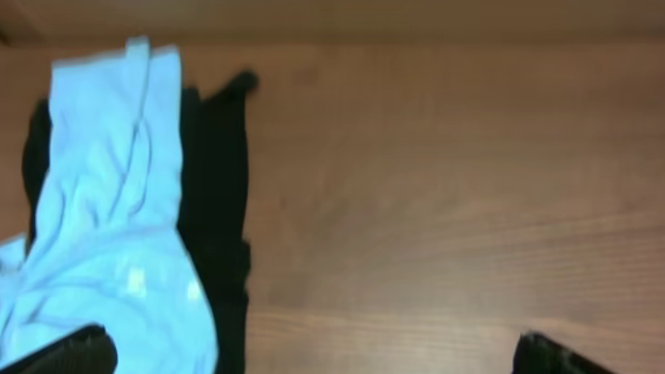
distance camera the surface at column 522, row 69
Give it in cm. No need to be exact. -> 56 centimeters, roughly.
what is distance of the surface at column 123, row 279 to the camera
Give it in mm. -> Somewhere near 376 millimeters.
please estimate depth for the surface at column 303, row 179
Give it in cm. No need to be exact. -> The surface at column 303, row 179 sits about 47 centimeters away.
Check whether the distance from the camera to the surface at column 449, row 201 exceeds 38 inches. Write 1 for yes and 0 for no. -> 0
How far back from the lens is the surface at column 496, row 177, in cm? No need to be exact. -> That's 47 centimeters.
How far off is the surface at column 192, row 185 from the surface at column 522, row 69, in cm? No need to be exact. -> The distance is about 43 centimeters.
